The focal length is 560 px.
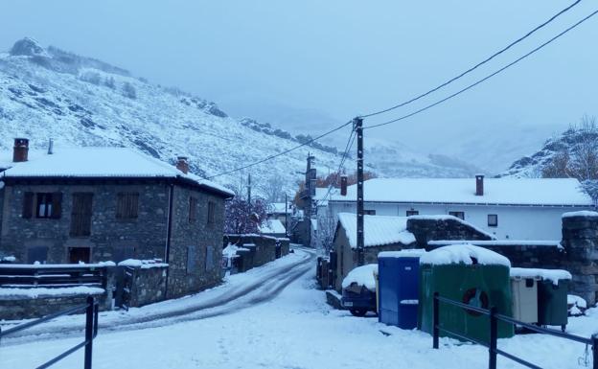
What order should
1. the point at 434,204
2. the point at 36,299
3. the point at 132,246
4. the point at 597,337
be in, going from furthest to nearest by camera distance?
the point at 434,204
the point at 132,246
the point at 36,299
the point at 597,337

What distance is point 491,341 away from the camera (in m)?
6.57

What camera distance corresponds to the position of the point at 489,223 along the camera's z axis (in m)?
47.8

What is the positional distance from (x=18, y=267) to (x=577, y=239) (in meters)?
16.7

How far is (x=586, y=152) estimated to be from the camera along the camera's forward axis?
5331cm

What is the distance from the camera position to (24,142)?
26484 mm

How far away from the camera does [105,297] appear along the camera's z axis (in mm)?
18328

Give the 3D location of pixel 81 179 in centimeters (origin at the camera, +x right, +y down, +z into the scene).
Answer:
(-932, -21, 2402)

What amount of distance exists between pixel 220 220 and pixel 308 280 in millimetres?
7095

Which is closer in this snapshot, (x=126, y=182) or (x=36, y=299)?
(x=36, y=299)

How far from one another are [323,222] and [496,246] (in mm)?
34506

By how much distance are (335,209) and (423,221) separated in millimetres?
29034

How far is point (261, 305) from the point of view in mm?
21875

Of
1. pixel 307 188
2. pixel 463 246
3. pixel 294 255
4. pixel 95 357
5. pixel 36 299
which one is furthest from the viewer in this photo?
pixel 307 188

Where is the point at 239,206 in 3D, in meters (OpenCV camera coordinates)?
(-5.83, 2.15, 54.44)

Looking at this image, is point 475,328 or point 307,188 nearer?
point 475,328

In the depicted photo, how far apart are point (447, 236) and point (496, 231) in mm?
27162

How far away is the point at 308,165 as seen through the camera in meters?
71.6

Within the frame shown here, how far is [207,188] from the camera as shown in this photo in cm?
2789

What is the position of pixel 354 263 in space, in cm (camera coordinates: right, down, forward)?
(229, 326, 2323)

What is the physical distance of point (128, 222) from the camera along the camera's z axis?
78.4ft

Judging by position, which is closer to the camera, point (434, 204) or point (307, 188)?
point (434, 204)

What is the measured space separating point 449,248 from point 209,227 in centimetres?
2049
